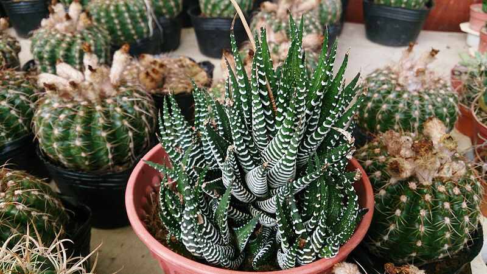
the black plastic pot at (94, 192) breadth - 88 mm.
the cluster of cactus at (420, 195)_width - 81 mm.
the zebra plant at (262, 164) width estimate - 120 mm.
